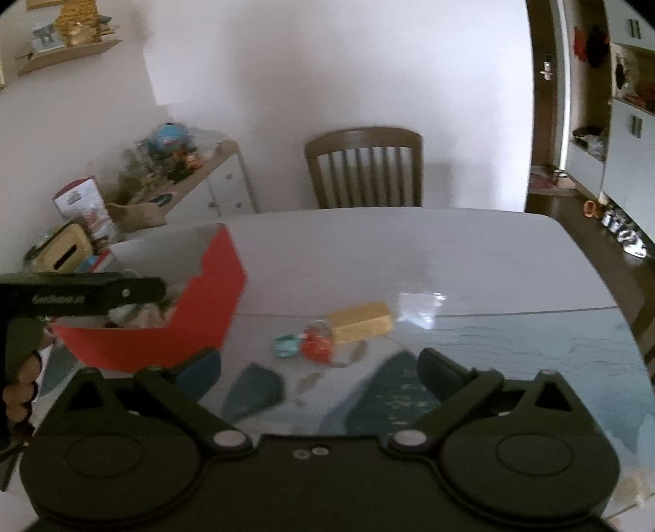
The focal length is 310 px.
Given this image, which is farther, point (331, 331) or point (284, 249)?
point (284, 249)

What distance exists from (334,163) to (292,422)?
103.7cm

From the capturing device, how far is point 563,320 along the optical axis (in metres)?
0.31

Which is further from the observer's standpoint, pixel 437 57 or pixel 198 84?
pixel 198 84

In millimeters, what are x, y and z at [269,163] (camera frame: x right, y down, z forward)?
(-249, -443, 1258)

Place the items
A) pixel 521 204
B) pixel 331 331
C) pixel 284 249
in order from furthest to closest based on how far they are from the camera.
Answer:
pixel 521 204
pixel 284 249
pixel 331 331

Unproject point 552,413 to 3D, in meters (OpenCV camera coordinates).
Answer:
(0.057, 0.036, 0.054)

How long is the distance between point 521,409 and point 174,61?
4.847 feet

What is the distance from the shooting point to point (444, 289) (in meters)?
0.40

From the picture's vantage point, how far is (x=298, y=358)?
352 mm

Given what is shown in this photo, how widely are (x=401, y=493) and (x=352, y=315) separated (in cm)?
31.2

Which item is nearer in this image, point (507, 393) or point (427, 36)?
point (507, 393)

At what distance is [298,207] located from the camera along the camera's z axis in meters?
1.37

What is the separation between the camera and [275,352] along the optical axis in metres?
0.36

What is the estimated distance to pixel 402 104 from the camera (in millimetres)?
1024

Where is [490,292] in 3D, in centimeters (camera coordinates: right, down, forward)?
(22.4, 3.5, 38.0)

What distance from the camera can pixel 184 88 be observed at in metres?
1.06

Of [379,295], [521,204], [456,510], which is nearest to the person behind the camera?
[456,510]

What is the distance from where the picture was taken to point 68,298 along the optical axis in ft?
0.42

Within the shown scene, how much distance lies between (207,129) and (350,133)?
629 mm

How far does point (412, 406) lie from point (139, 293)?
265 mm

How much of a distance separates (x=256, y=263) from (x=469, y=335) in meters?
0.36

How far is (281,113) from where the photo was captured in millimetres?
1113
